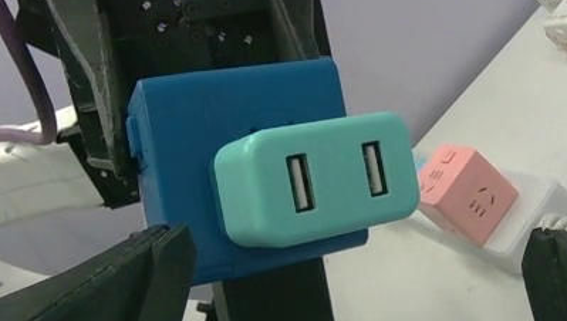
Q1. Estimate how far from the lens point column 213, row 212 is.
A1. Its depth is about 17.3 centimeters.

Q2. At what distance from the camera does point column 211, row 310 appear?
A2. The depth is 51.7 centimeters.

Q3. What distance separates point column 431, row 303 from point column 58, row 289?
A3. Approximately 49.2 centimeters.

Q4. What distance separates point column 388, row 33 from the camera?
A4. Roughly 76.7 centimeters from the viewpoint.

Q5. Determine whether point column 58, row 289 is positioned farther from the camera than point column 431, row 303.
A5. nope

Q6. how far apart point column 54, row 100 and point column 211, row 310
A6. Looks like 33.8 centimeters.

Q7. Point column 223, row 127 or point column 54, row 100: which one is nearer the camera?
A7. Point column 223, row 127 is the nearer one.

